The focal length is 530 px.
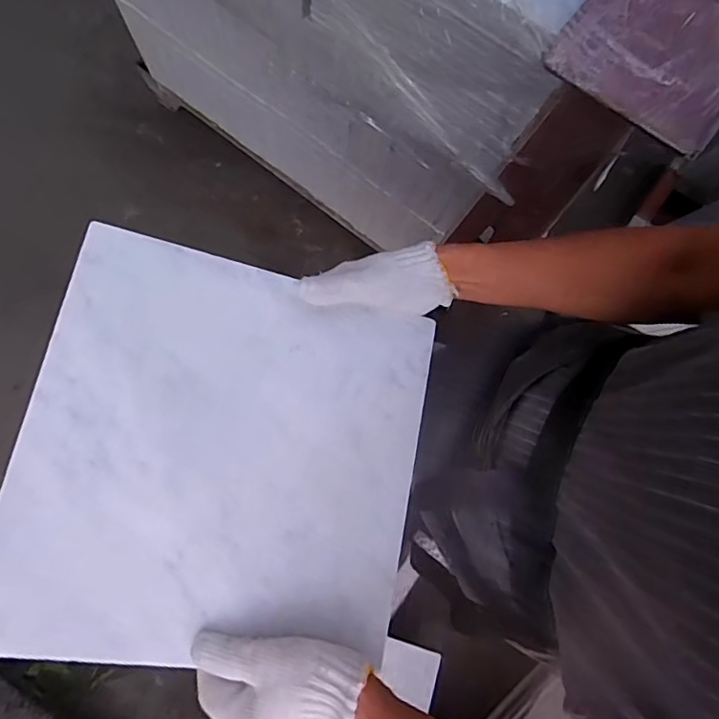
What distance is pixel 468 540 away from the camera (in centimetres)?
50.7

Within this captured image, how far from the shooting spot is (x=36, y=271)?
1.464m

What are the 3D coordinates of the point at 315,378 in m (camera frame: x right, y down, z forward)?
(-0.037, 0.015, 0.460)

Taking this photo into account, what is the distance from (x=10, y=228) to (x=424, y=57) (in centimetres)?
136.8

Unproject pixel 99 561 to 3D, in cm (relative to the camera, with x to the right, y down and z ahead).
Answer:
(-18.3, 14.2, 39.0)

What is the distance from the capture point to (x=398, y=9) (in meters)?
0.535

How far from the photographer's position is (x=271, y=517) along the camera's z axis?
0.437 meters

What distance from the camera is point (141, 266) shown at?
16.58 inches

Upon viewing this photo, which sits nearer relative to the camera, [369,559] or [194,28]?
[369,559]

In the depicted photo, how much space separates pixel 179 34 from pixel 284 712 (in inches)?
43.01

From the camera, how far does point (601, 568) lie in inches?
11.92

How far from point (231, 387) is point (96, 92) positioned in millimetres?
1503

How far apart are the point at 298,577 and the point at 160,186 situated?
4.431 ft

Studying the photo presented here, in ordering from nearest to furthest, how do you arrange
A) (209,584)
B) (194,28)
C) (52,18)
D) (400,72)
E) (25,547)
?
1. (25,547)
2. (209,584)
3. (400,72)
4. (194,28)
5. (52,18)

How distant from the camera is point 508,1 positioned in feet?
1.384

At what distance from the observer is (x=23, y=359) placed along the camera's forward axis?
1458 millimetres

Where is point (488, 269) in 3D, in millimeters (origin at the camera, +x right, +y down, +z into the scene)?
(106, -75, 437)

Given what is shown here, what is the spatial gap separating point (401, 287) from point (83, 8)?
1.804 meters

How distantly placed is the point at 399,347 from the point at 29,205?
142.5 centimetres

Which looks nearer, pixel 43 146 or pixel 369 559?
pixel 369 559

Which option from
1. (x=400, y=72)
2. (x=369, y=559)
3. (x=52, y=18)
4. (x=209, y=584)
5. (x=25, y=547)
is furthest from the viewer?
(x=52, y=18)

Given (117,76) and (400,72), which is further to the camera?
(117,76)

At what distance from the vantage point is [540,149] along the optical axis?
0.562m
